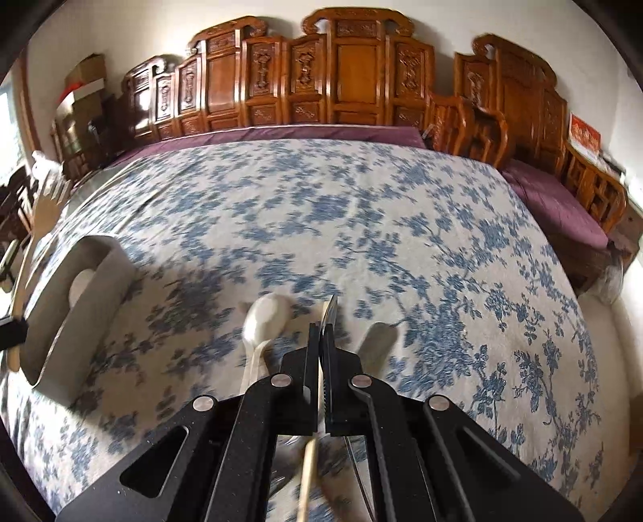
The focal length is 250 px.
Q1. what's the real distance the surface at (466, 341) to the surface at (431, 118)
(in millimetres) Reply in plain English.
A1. Estimated: 1053 millimetres.

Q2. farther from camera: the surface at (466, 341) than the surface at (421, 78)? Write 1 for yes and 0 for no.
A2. 0

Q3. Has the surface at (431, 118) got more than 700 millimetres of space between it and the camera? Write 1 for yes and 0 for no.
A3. 1

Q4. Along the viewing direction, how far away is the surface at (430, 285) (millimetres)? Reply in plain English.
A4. 220 millimetres from the camera.

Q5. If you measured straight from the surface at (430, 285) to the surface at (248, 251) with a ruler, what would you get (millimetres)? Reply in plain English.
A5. It comes to 190 millimetres.

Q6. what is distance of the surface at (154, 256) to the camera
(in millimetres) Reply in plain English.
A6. Depth: 263 millimetres.

